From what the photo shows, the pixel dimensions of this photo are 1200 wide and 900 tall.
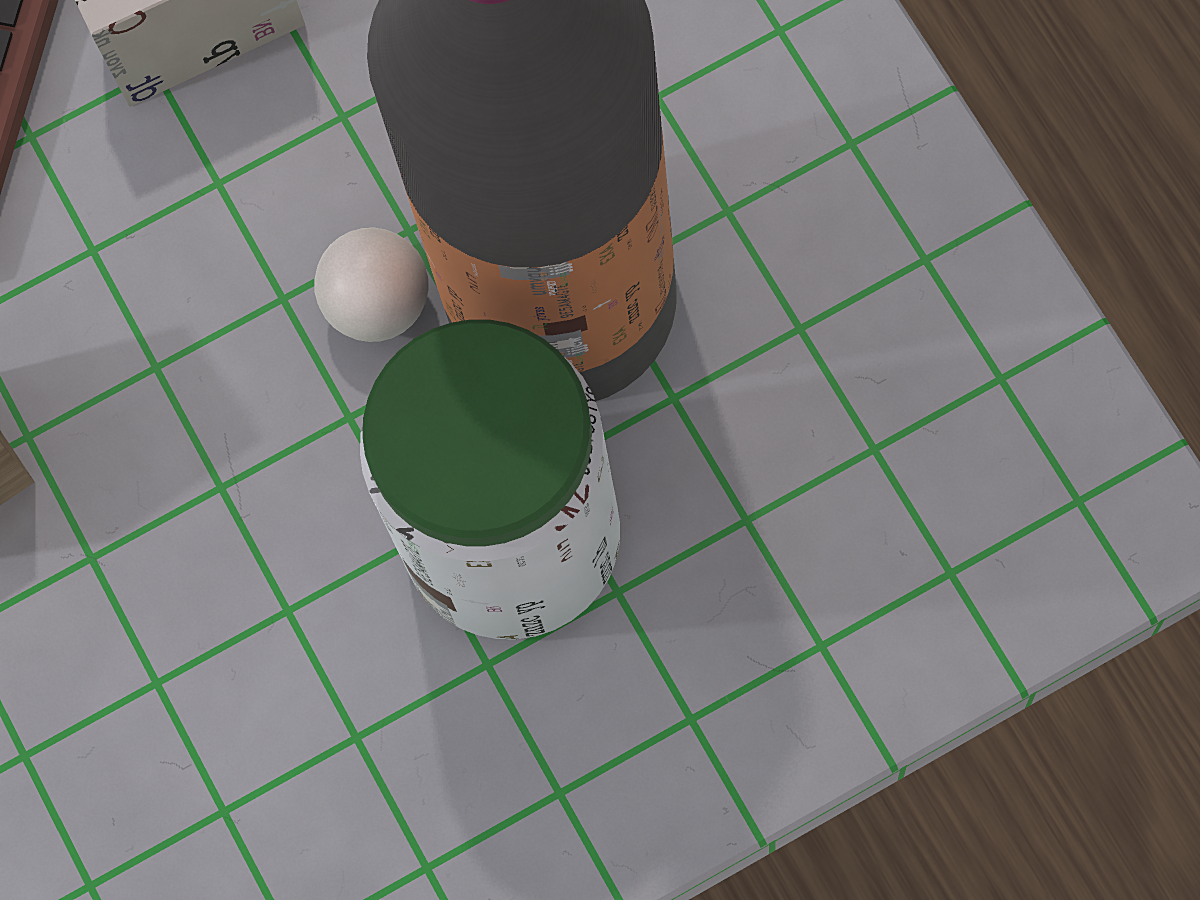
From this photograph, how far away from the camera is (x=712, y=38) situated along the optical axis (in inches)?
45.26

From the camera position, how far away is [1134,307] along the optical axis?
2072 millimetres

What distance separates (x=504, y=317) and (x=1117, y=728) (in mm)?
1072

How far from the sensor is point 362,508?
3.622ft

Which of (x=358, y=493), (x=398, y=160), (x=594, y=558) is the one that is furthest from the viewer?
(x=358, y=493)

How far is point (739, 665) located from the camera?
1.079 meters

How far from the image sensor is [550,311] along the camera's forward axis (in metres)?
1.005

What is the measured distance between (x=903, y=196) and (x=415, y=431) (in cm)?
25.9

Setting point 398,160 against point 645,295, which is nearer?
point 398,160

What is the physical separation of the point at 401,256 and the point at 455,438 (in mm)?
151

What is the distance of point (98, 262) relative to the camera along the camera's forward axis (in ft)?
3.732

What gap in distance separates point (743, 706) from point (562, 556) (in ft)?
0.381

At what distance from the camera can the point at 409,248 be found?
1.098m

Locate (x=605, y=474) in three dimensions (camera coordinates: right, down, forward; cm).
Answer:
(0.2, 0.8, 99.7)

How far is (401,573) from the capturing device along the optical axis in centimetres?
109.6

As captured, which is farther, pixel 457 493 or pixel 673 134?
pixel 673 134

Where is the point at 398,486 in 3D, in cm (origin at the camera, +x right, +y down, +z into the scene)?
(-6.5, 1.2, 95.6)
